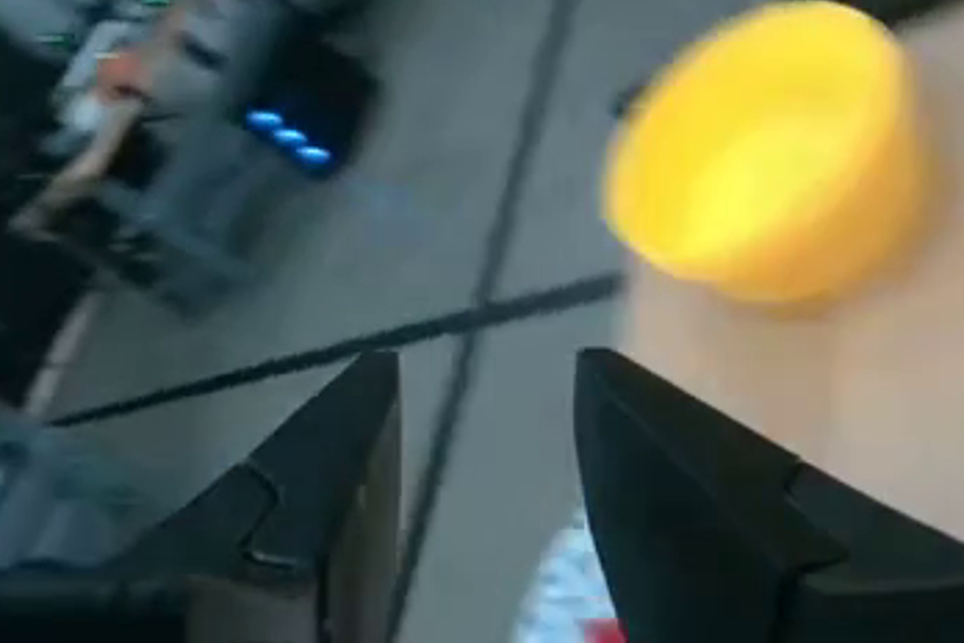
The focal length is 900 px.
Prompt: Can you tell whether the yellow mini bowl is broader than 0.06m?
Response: Yes.

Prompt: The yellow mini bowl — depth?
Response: Approximately 0.375m.

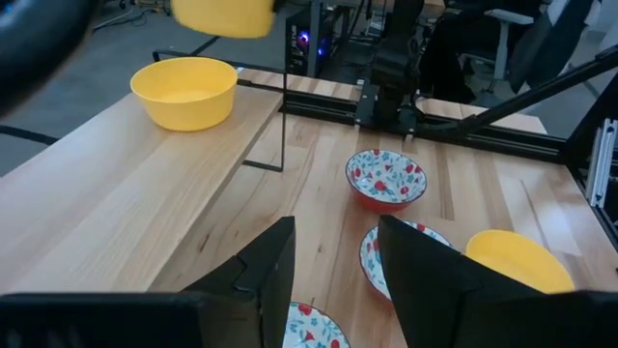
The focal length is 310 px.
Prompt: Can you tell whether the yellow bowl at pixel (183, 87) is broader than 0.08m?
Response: Yes.

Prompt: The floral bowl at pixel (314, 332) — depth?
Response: Approximately 0.312m.

